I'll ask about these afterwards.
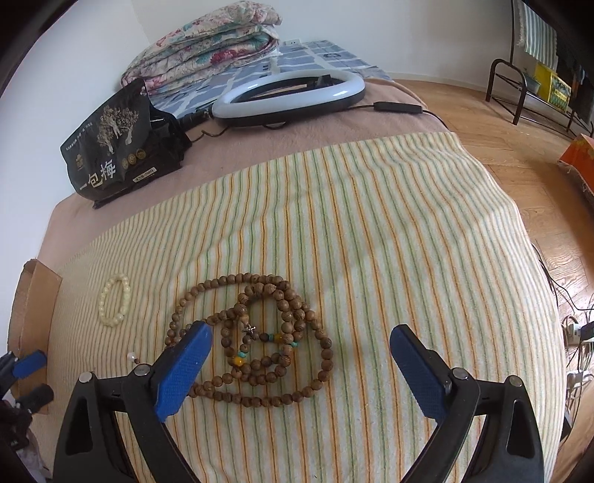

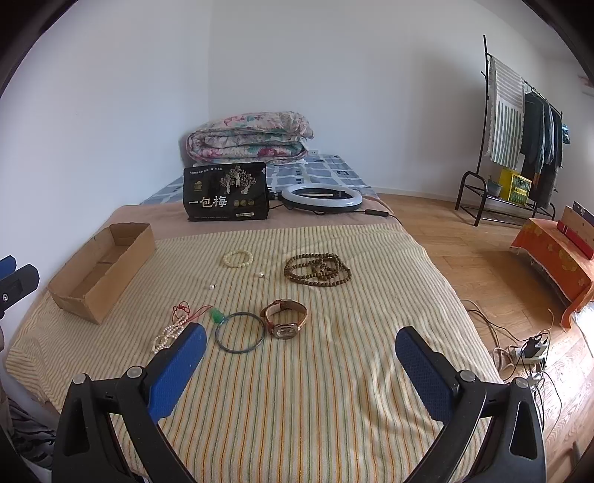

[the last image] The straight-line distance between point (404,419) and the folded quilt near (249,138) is 137.0cm.
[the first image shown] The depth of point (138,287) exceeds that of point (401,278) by 4.1cm.
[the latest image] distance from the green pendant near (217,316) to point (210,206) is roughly 36.1cm
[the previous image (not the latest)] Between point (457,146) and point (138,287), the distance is 36.0cm.
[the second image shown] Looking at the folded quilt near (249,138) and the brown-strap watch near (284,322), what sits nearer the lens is the brown-strap watch.
